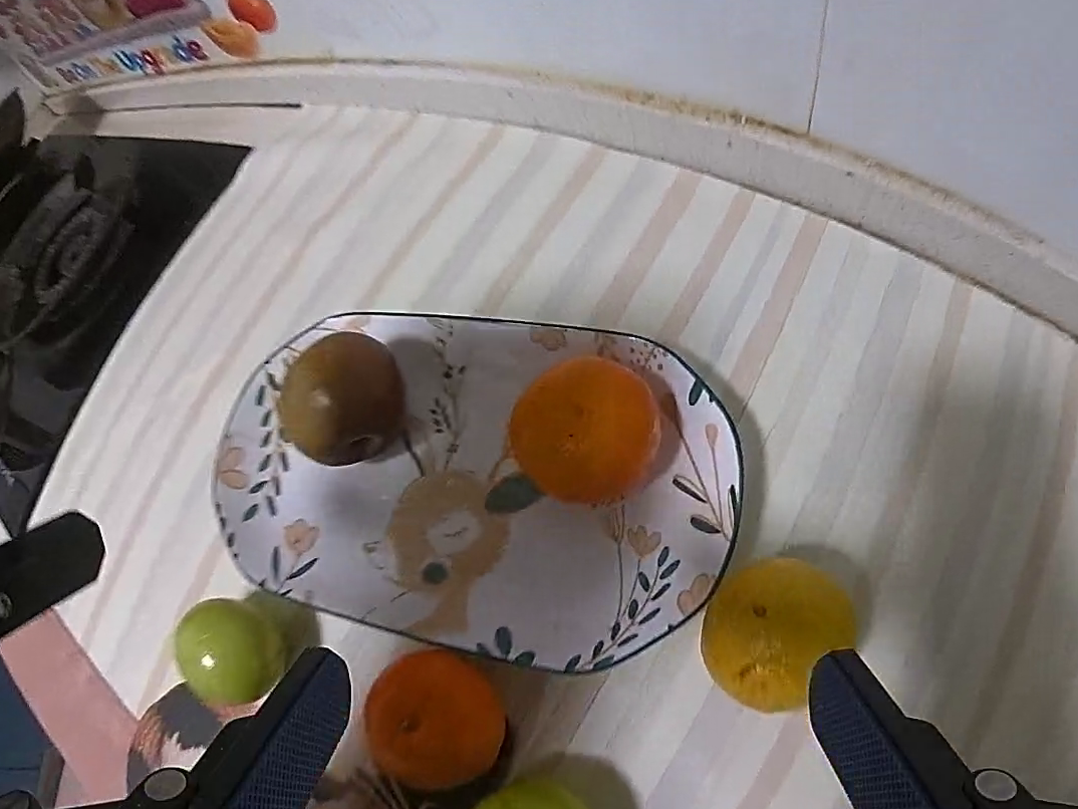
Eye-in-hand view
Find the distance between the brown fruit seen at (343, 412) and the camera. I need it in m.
Close to 0.266 m.
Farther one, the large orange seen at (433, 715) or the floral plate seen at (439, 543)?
The floral plate is more distant.
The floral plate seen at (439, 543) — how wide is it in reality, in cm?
Somewhere near 16.0 cm.
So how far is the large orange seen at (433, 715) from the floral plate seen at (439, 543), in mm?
I get 90 mm.
